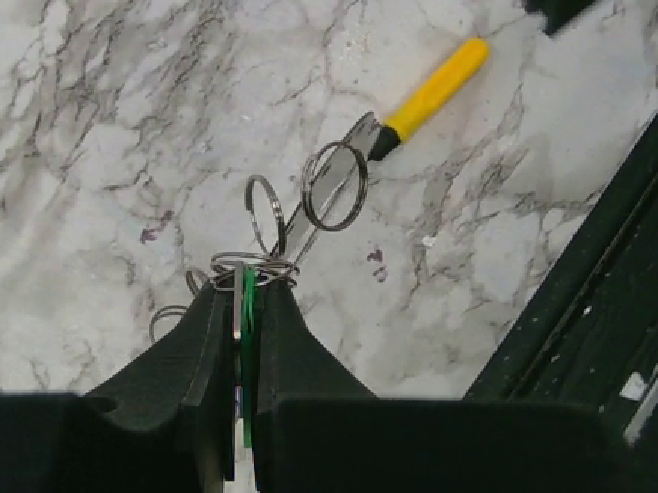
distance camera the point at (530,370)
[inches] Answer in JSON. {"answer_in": 14.9}
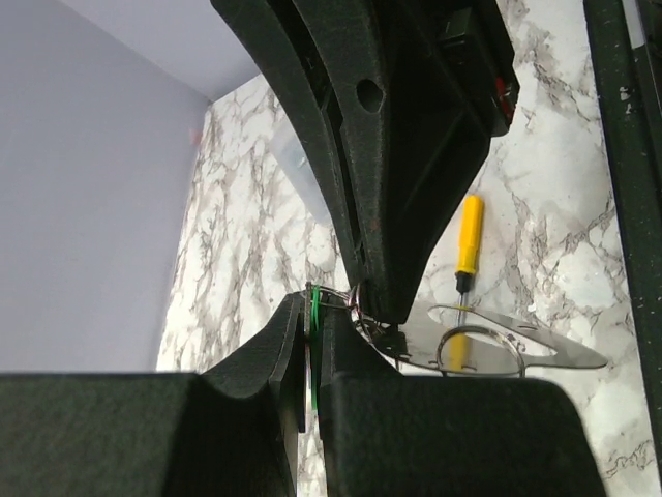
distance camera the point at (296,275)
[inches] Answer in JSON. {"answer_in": 22.1}
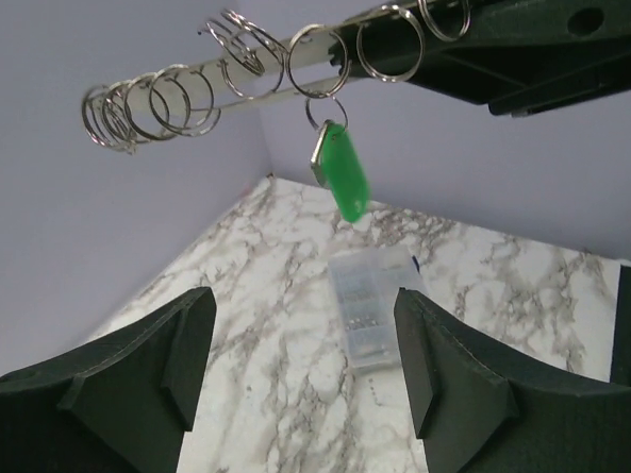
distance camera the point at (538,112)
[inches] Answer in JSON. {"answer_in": 7.3}
